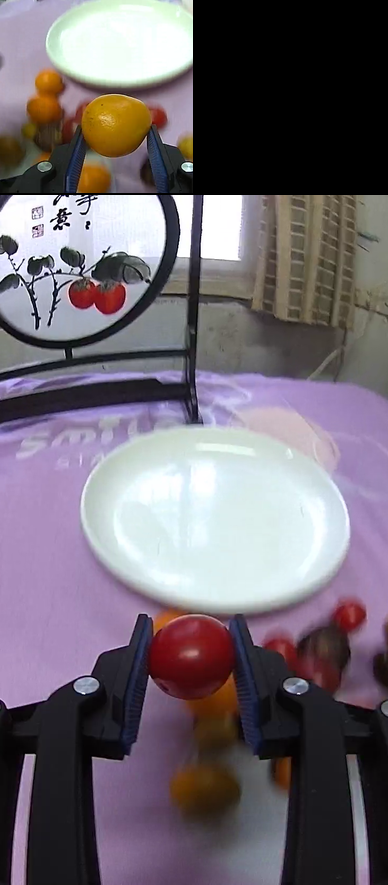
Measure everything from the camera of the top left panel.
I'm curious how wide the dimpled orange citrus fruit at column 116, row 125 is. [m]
I'd say 0.040 m.
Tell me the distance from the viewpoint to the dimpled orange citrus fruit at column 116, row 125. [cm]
Roughly 10.0 cm.
